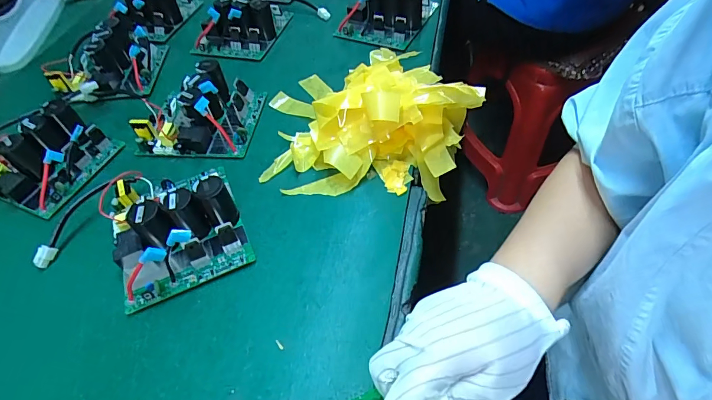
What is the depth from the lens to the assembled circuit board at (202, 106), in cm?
49.3
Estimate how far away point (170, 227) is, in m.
0.361
